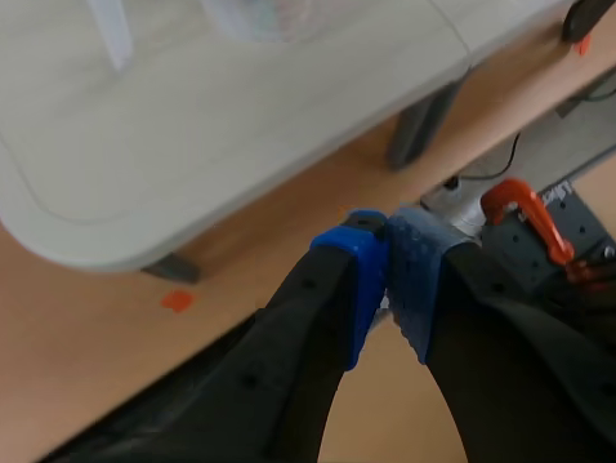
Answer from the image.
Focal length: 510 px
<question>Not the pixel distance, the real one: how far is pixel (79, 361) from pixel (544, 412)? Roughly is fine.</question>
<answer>0.48 m.</answer>
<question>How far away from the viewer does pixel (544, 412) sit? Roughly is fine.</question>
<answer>0.07 m.</answer>
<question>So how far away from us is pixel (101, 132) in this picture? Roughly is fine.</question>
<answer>0.28 m.</answer>
